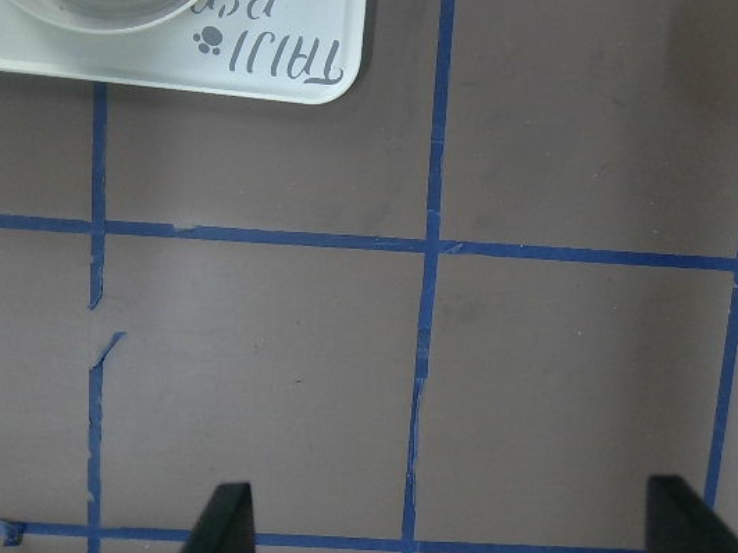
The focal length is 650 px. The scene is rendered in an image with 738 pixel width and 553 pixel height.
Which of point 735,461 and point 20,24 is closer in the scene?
point 20,24

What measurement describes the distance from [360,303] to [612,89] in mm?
241

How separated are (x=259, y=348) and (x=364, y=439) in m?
0.108

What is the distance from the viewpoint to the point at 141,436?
0.500 meters

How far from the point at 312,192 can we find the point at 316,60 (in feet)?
0.307

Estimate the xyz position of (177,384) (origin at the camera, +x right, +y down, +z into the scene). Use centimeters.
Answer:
(-14.3, 8.1, 49.4)

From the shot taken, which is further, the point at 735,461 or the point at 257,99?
the point at 735,461

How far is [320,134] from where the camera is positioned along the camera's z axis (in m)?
0.467

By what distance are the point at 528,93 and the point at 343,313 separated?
21.0 cm

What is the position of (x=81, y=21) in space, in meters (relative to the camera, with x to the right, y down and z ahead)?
(-0.202, -0.179, 0.457)

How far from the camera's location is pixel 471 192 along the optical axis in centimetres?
47.2

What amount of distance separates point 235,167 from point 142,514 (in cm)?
27.7

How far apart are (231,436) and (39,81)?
0.963ft

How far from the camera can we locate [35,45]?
0.460 m

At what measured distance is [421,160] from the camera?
46.9 cm

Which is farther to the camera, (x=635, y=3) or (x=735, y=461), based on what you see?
(x=735, y=461)

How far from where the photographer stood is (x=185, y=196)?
47.5 cm

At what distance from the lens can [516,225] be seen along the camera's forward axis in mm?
475

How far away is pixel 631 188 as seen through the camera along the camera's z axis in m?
0.469

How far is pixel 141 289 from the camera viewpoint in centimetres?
48.3

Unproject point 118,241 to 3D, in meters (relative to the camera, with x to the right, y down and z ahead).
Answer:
(-0.182, -0.026, 0.479)
